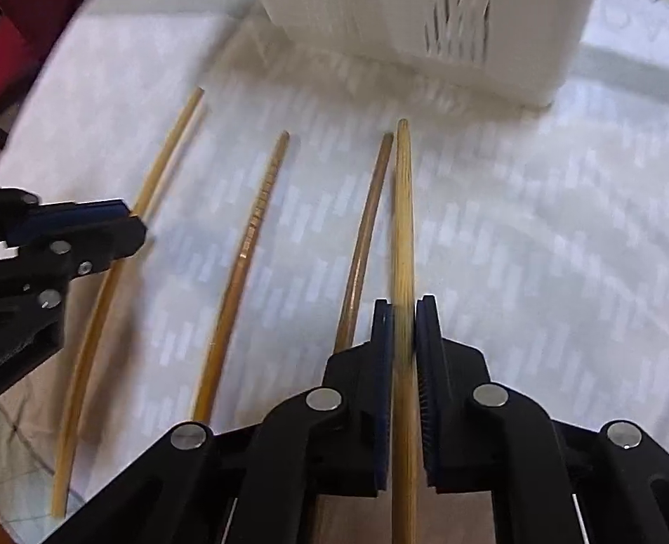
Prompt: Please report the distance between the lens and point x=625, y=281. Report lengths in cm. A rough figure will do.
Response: 13 centimeters

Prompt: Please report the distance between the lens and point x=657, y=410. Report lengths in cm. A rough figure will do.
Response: 12 centimeters

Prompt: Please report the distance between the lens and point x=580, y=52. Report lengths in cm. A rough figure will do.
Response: 15 centimeters

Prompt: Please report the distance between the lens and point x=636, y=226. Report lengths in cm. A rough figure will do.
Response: 13 centimeters

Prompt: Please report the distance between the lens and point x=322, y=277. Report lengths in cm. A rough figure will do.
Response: 16 centimeters

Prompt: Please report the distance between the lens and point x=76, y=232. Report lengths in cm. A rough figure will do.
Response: 14 centimeters

